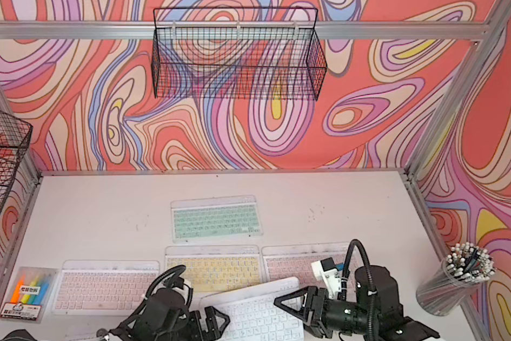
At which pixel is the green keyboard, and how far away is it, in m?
(201, 218), 1.117 m
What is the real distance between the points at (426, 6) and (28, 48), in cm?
93.0
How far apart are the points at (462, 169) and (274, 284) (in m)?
0.605
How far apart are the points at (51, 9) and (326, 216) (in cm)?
86.5
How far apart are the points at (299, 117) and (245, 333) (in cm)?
62.2
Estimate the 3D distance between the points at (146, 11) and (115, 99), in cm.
25.6
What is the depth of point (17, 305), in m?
0.928
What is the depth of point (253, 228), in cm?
109.1
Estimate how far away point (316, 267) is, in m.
0.803
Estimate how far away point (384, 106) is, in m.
1.094
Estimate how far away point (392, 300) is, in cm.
65.3
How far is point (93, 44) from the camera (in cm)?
95.7
